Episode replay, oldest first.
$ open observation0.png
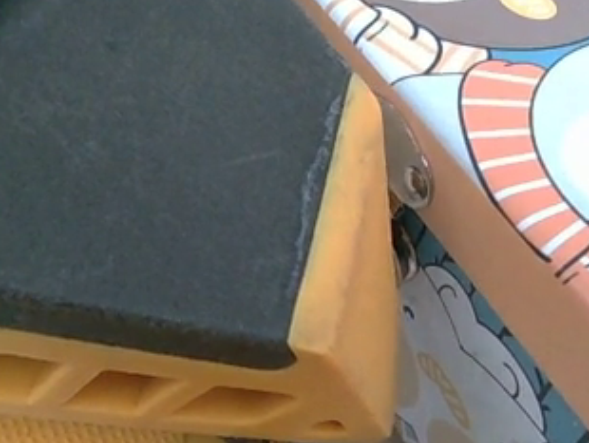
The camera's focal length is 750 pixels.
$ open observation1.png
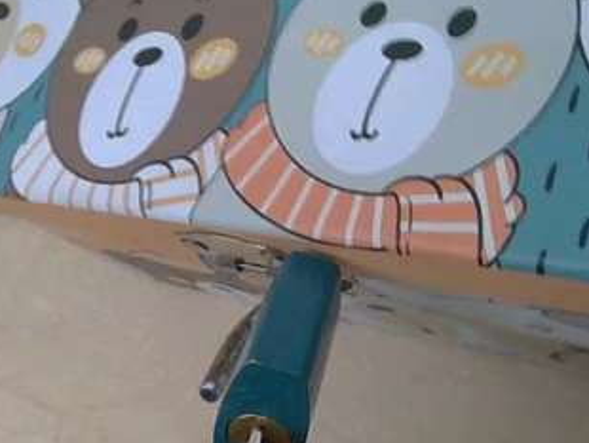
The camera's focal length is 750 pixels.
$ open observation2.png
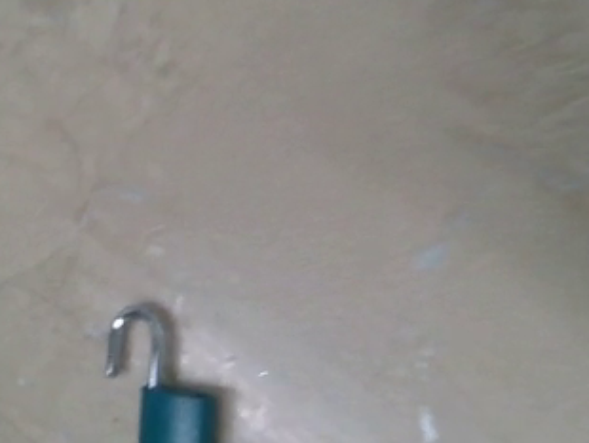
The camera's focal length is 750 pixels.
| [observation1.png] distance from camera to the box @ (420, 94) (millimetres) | 102 |
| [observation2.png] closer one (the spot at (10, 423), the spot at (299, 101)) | spot at (299, 101) |
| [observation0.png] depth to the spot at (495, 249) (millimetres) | 96 |
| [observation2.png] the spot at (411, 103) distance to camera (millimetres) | 204 |
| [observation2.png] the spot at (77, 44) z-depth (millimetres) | 249 |
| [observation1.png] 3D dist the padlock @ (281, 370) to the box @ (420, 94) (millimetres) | 41 |
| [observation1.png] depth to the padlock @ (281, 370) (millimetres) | 92 |
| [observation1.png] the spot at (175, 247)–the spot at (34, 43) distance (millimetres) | 53 |
